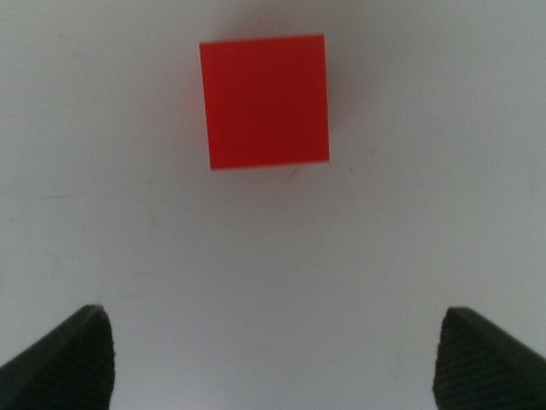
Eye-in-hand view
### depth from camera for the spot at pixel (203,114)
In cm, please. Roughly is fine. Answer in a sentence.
The distance from the camera to the spot at pixel (203,114) is 25cm.

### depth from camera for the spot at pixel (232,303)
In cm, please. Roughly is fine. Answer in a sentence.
Seen from the camera, the spot at pixel (232,303) lies at a depth of 27cm.

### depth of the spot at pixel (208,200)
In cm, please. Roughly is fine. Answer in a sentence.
Along the camera's viewing axis, the spot at pixel (208,200) is 26cm out.

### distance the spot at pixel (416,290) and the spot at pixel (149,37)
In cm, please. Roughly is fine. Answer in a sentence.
As the crow flies, the spot at pixel (416,290) to the spot at pixel (149,37) is 18cm.

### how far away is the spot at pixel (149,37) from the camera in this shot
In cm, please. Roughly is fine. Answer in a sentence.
Relative to the camera, the spot at pixel (149,37) sits at a depth of 25cm.

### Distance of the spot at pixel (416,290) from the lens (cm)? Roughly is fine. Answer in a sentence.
The spot at pixel (416,290) is at a depth of 28cm.

